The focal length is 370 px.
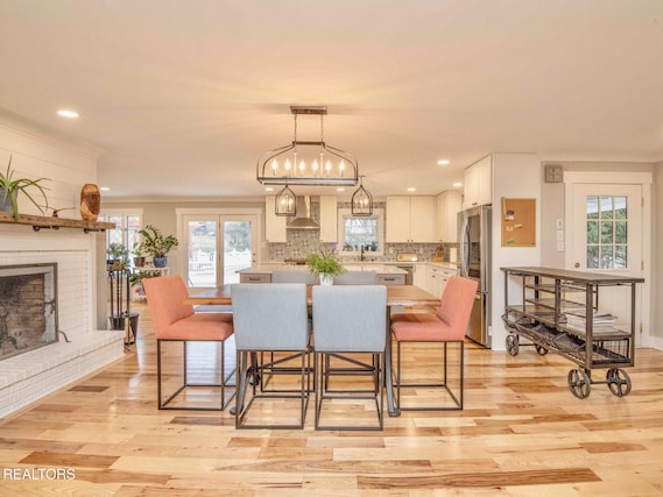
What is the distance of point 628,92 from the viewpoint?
2392 mm

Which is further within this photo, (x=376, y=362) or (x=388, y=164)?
(x=388, y=164)

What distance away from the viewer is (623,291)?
161 inches

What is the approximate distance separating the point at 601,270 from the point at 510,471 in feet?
10.7

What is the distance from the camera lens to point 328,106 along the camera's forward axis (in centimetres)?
268

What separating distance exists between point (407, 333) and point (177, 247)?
634cm

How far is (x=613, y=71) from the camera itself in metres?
2.10

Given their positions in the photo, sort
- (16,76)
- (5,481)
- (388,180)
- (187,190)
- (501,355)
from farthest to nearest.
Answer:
(187,190) > (388,180) > (501,355) > (16,76) > (5,481)

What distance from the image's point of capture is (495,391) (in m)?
2.92

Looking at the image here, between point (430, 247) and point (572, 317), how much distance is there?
4388mm

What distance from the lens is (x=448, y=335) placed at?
2532mm

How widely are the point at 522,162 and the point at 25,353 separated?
510 cm

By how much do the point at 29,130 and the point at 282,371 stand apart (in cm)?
297

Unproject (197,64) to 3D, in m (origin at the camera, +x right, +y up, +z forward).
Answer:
(-0.74, 1.03, 2.08)

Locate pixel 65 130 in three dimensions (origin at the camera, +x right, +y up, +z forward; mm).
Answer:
(-2340, 1039, 3331)

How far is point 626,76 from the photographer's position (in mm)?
2156

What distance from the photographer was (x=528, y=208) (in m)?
4.05

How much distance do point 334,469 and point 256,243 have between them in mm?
6018

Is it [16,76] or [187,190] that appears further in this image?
[187,190]

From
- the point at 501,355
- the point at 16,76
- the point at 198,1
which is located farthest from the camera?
the point at 501,355

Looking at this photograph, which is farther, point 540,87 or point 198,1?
point 540,87

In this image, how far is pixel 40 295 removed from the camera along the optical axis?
340 cm

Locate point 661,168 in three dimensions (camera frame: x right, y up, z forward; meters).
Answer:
(3.75, 0.91, 4.07)
